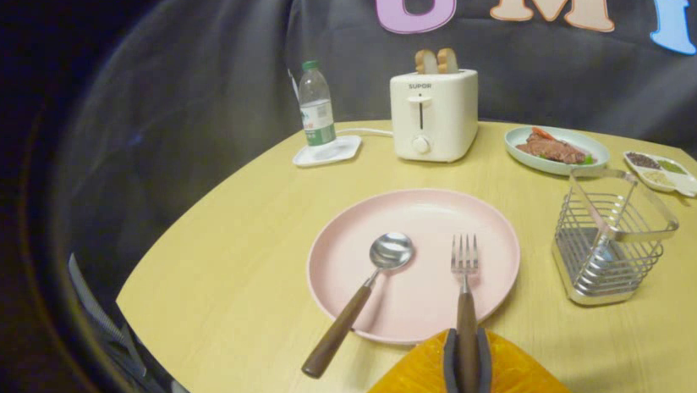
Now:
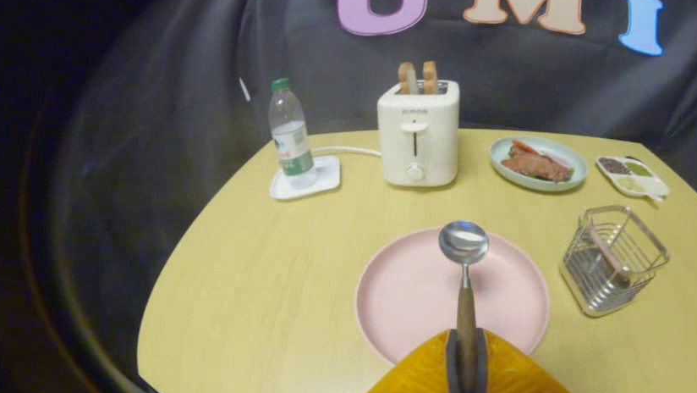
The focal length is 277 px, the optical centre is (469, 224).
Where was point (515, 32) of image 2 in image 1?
[543, 29]
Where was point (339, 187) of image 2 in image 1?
[354, 159]
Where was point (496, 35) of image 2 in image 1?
[525, 32]
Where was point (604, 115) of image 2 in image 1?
[640, 116]
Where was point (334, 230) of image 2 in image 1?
[335, 193]
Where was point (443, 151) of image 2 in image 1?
[450, 126]
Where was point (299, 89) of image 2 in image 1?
[338, 79]
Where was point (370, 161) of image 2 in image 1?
[389, 141]
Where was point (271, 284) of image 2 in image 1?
[263, 231]
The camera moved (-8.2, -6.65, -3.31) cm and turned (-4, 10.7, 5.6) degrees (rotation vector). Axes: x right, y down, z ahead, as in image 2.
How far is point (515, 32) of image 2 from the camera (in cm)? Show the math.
Match in image 1: (543, 29)
Lens distortion: too large to triangulate
Depth: about 56.2 cm
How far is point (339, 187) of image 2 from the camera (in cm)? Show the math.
Match in image 1: (354, 159)
Lens distortion: too large to triangulate
Depth: about 45.2 cm
